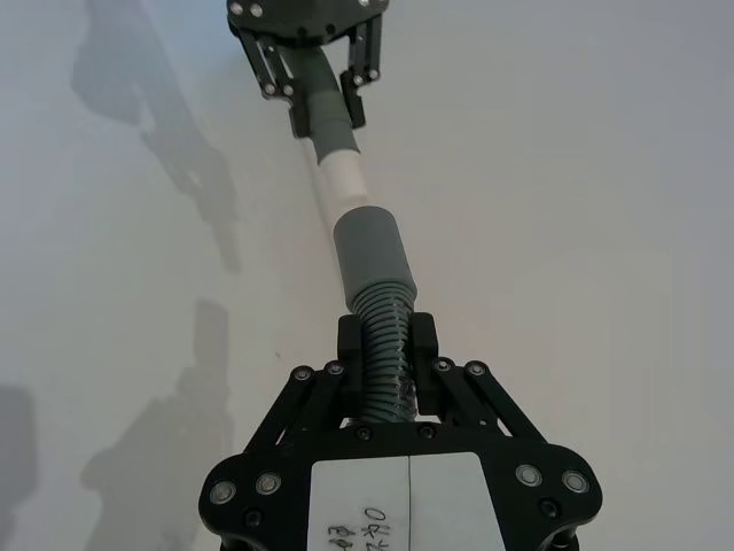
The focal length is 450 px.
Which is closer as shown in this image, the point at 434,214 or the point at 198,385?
the point at 198,385

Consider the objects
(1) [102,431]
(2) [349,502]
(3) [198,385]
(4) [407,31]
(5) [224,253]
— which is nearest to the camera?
(2) [349,502]

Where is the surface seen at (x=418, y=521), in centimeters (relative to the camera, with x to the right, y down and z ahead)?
(1.0, 4.9, 9.0)

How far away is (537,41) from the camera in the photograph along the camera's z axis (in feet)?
1.89

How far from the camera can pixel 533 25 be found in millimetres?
588

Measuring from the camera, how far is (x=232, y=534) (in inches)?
3.62

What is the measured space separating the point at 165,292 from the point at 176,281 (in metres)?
0.01

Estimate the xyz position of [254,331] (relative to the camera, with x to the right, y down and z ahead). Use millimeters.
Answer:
(-86, 42, 337)

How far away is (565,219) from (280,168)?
311 millimetres

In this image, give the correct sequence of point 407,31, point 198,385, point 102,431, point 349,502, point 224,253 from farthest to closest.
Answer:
point 407,31 → point 224,253 → point 198,385 → point 102,431 → point 349,502

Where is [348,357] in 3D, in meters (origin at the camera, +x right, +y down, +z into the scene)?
(-0.007, 0.028, 0.152)

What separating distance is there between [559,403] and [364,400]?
0.33 metres

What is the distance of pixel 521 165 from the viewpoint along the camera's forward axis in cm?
50.8

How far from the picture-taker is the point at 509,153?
1.695 feet

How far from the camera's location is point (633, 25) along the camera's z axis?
1.907ft

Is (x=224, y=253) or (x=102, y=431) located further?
(x=224, y=253)

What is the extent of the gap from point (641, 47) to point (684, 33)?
0.187ft

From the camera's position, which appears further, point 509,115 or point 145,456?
point 509,115

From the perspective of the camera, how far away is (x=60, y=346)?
225mm

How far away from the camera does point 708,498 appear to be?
14.54 inches

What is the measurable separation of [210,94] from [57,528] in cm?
37.5

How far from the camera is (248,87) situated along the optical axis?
50.2 centimetres

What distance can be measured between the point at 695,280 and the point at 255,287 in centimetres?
43.0
